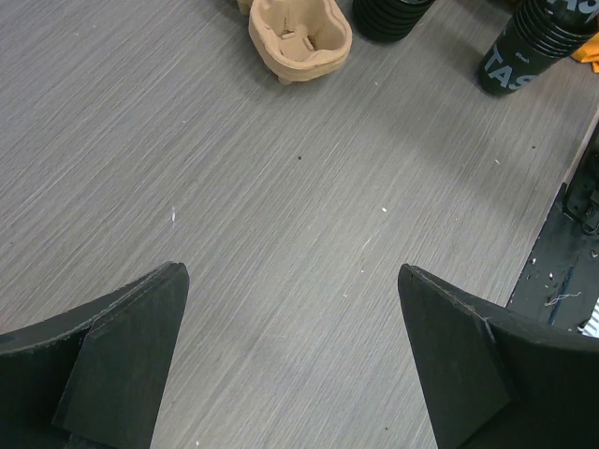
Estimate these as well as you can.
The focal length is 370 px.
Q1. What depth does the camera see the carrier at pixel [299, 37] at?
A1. 45 centimetres

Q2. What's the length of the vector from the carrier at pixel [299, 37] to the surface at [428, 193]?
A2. 25 centimetres

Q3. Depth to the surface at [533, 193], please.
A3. 49 centimetres

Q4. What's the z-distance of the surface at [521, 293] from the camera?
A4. 45 centimetres

